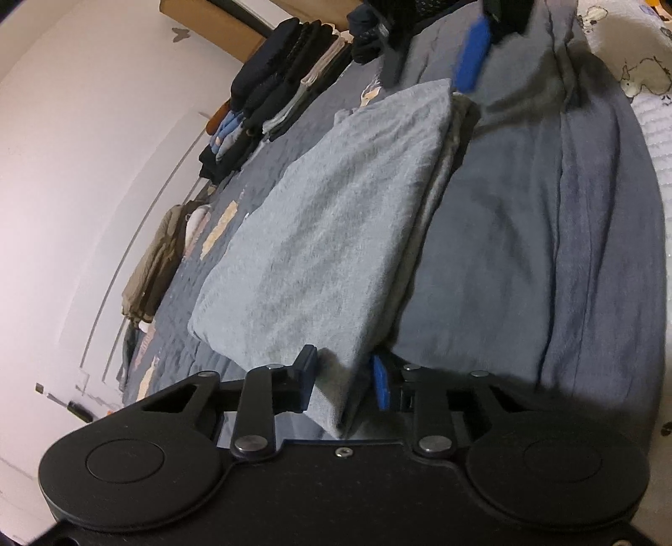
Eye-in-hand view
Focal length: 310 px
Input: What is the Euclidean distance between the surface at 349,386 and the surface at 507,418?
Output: About 8.5cm.
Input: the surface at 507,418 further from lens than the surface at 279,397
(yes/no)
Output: No.
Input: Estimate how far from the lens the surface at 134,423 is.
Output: About 5.9cm.
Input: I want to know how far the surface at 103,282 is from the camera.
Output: About 141.7cm.
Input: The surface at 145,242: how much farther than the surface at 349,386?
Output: About 140.6cm.
